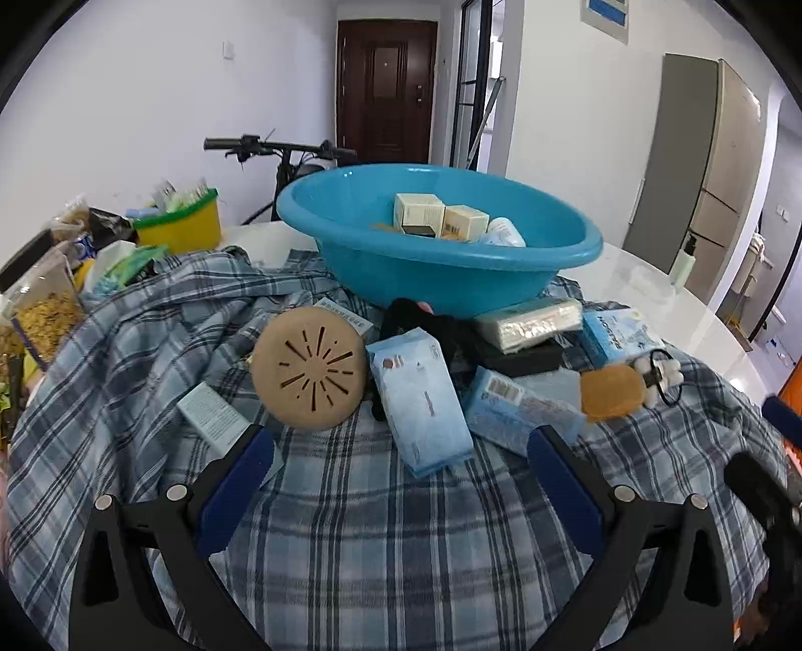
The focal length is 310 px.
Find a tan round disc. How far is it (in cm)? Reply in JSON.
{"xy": [310, 368], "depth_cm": 18.8}
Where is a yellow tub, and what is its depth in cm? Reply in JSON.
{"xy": [178, 228], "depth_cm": 32.2}
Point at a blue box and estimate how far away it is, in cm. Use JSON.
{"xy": [522, 406], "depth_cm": 18.1}
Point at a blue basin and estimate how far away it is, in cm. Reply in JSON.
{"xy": [451, 261], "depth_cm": 17.6}
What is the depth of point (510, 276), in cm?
21.7
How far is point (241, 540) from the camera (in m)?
0.133
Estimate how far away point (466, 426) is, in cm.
18.0
